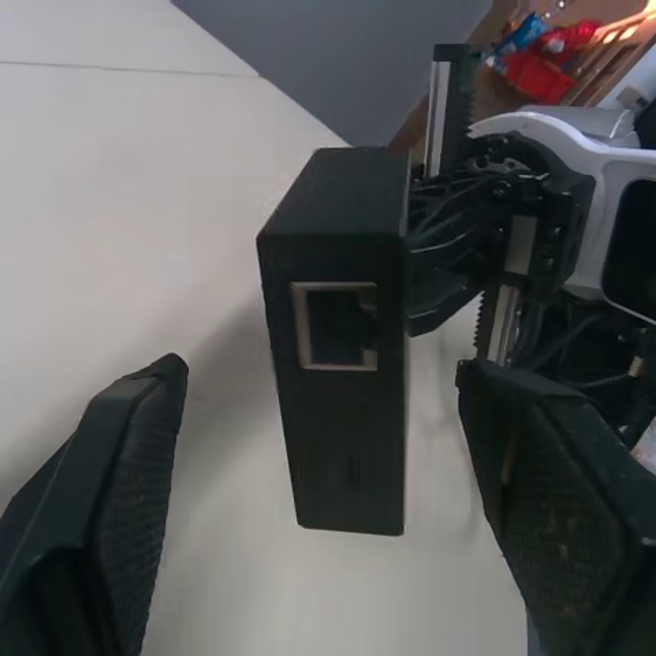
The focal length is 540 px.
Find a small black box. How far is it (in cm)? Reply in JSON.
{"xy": [332, 245], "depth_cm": 8.1}
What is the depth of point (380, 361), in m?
0.08
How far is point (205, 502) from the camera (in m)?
0.18
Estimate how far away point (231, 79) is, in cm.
53.3
